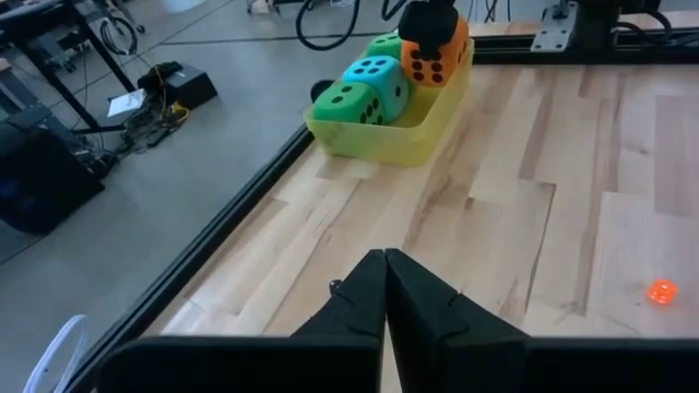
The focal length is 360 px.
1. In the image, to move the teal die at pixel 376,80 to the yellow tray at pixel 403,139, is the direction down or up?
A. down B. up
A
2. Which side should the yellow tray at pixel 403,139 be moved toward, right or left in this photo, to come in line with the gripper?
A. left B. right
A
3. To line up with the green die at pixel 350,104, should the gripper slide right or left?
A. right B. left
B
